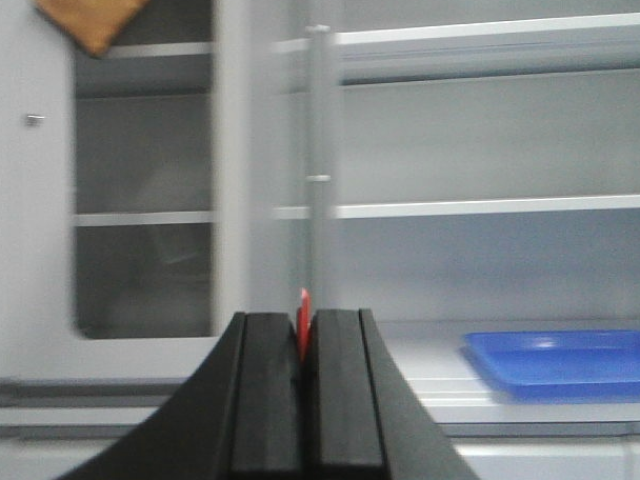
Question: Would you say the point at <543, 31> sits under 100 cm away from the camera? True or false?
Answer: true

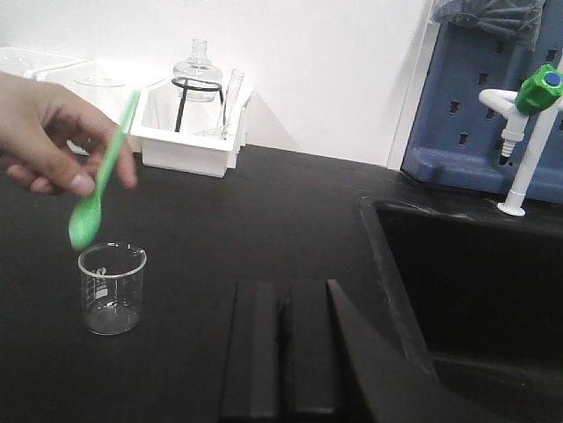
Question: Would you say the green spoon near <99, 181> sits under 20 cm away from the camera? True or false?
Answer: false

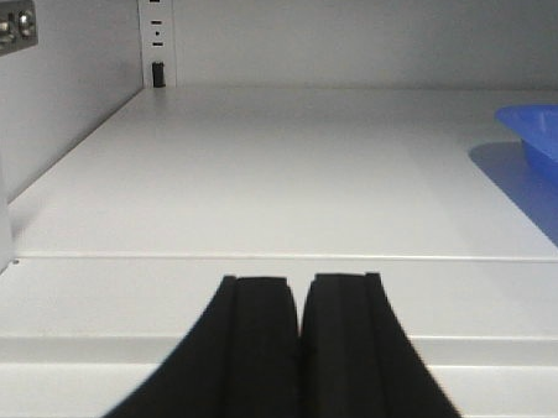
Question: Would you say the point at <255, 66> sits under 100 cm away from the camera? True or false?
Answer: true

